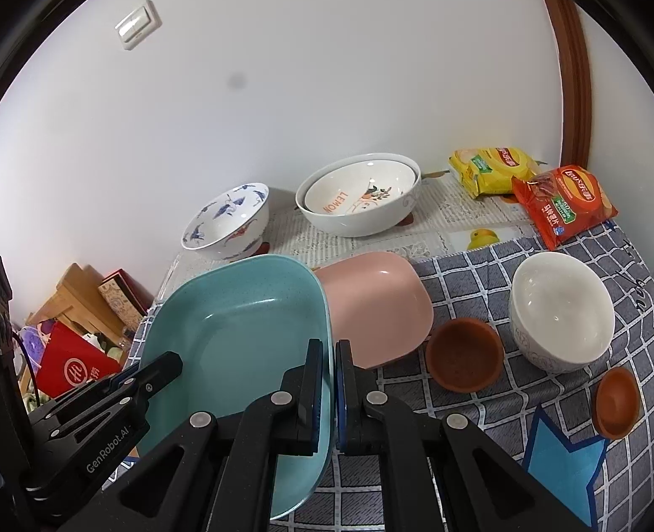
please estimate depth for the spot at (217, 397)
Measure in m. 0.141 m
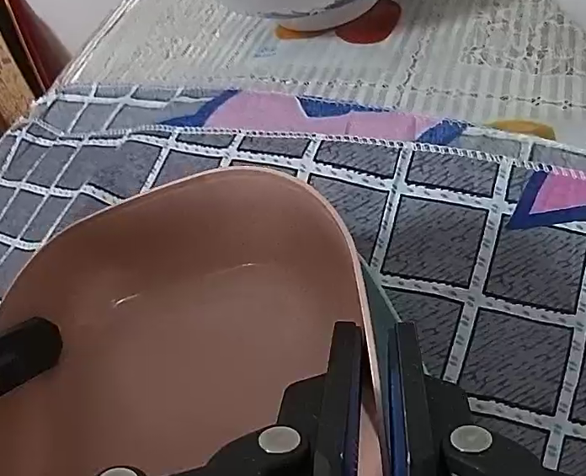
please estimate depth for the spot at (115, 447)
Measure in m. 0.163 m
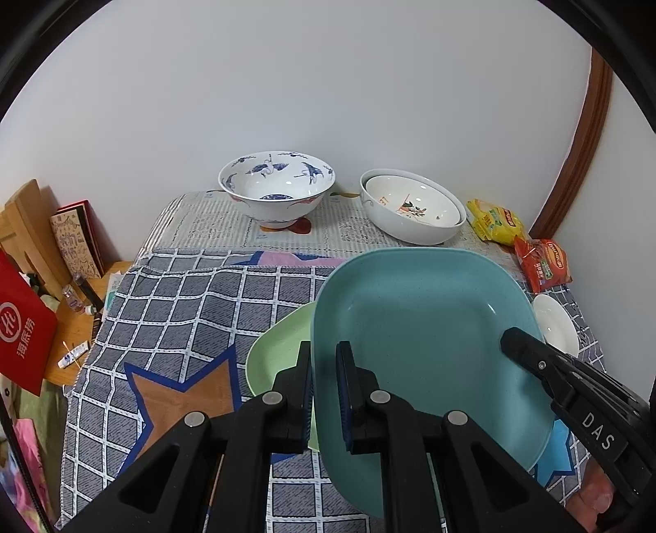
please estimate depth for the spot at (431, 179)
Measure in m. 0.482 m
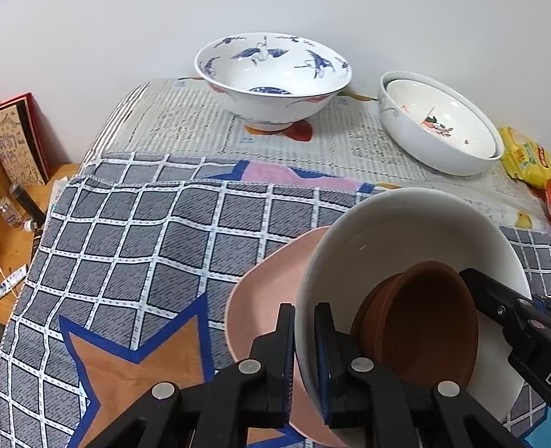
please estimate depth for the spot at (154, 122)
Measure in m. 0.321 m
